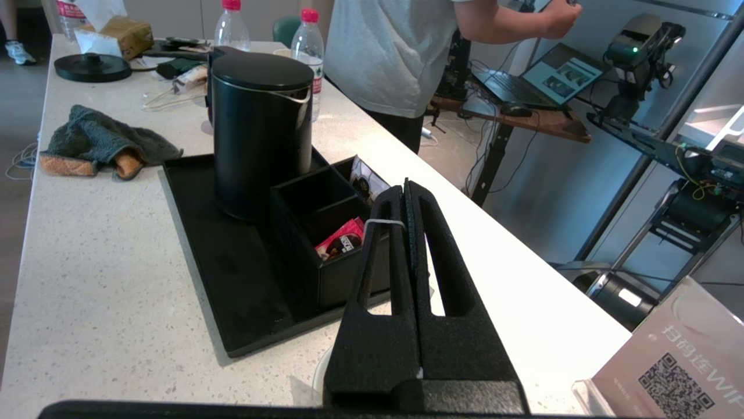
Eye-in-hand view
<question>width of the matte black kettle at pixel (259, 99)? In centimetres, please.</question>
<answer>11.5 centimetres</answer>
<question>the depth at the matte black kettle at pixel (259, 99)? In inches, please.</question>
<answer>16.1 inches</answer>
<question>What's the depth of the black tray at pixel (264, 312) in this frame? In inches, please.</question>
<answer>15.3 inches</answer>
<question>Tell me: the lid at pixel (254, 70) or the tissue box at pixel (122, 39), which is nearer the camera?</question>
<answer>the lid</answer>
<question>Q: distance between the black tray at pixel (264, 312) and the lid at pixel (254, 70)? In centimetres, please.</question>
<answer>27.4 centimetres</answer>
